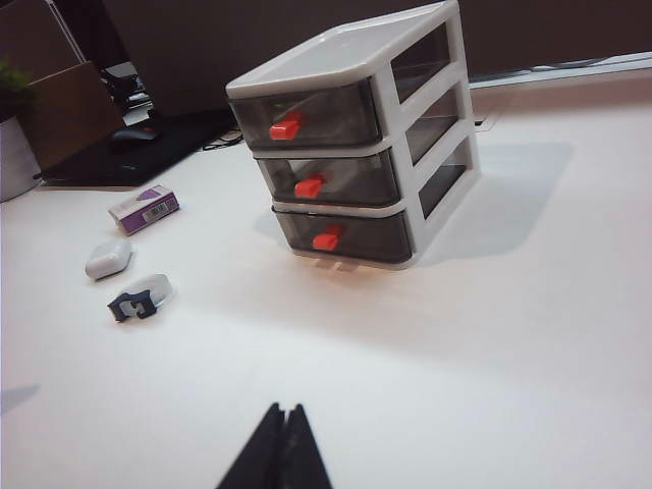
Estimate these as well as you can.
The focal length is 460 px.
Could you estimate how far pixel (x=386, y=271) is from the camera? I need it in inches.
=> 14.5
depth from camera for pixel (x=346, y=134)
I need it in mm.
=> 314
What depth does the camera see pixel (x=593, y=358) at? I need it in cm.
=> 25.1
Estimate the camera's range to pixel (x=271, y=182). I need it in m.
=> 0.394
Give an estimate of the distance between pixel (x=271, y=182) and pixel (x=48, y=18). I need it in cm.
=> 102.4
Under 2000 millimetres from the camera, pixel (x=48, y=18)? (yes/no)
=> Yes
